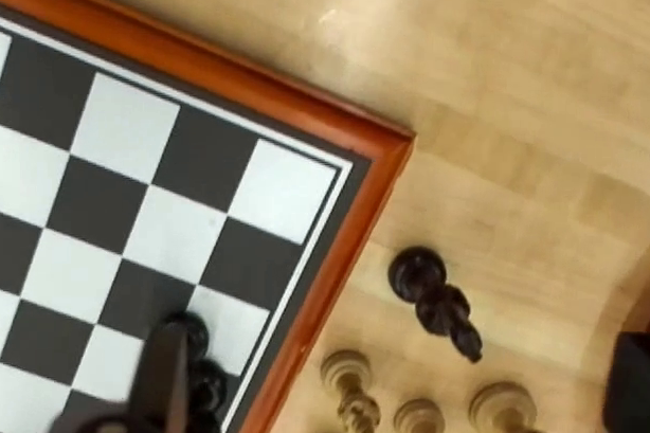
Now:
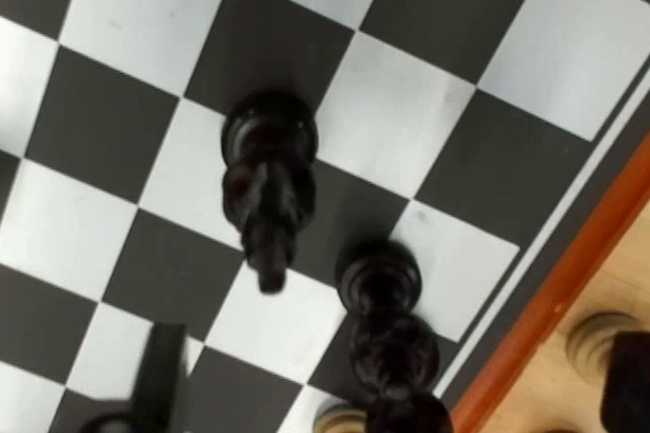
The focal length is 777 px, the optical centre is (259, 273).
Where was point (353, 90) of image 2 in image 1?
[151, 220]
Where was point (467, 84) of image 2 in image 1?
[221, 213]
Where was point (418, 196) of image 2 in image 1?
[201, 282]
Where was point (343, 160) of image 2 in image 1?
[150, 262]
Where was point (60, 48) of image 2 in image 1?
out of view
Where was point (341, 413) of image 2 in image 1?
hidden
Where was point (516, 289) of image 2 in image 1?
[271, 338]
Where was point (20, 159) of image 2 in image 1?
out of view
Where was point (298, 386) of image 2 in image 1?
hidden
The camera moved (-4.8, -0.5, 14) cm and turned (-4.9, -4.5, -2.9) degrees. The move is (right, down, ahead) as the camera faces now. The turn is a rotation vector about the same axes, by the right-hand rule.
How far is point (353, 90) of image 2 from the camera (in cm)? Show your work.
Match in image 1: (151, 220)
Lens distortion: small
Without the rotation = (151, 220) rotated by (4.9, 4.5, 2.9) degrees = (216, 149)
Disparity in x = 216 - 353 = -137 px
Pixels from centre = 216 - 259 = -43 px
Depth = (focal length × move right - pixels from centre × move ahead) / disparity = (777 × (-4.8) - (-43) × 14) / (-137) = (-3729.6 - (-602)) / (-137) = -3127.6 / (-137) = 22.8 cm
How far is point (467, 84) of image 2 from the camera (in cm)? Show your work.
Match in image 1: (221, 213)
Lens distortion: small
Without the rotation = (221, 213) rotated by (4.9, 4.5, 2.9) degrees = (287, 145)
Disparity in x = 287 - 467 = -180 px
Pixels from centre = 287 - 259 = 28 px
Depth = (focal length × move right - pixels from centre × move ahead) / disparity = (777 × (-4.8) - 28 × 14) / (-180) = (-3729.6 - 392) / (-180) = -4121.6 / (-180) = 22.9 cm
